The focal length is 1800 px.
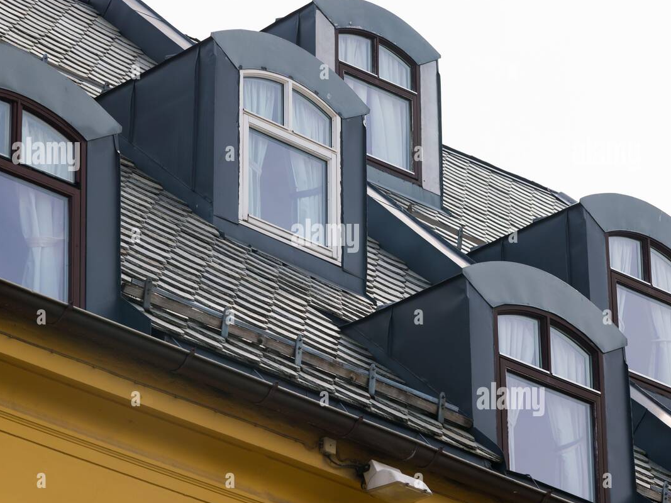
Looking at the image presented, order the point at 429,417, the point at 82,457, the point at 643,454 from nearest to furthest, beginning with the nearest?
the point at 82,457
the point at 429,417
the point at 643,454

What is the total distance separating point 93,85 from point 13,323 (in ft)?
17.2

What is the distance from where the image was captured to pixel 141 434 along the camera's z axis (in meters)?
10.8

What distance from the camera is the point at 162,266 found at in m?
12.3

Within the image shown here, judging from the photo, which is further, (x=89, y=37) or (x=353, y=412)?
(x=89, y=37)

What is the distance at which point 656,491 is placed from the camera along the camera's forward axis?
14.2 m

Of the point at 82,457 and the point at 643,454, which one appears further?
the point at 643,454

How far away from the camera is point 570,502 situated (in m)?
12.6

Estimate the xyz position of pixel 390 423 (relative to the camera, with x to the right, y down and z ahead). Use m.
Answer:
(0.37, 1.15, 11.99)

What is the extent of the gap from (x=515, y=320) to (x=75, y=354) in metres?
4.21

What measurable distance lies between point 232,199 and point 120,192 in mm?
1602

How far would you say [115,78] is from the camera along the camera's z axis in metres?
15.6

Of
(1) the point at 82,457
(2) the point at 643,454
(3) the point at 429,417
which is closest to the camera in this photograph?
(1) the point at 82,457

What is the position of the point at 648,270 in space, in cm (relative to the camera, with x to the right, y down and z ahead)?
(279, 17, 1605)

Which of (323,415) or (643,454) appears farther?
(643,454)

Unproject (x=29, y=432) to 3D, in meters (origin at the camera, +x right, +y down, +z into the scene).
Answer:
(-1.75, 1.03, 10.24)

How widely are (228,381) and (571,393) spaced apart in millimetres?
3691

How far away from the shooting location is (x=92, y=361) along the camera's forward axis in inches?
415

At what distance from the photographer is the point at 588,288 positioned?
50.5ft

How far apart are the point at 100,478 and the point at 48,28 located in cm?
653

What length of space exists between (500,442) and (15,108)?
4212 millimetres

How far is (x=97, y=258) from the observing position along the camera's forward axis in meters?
11.2

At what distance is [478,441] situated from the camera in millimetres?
12762
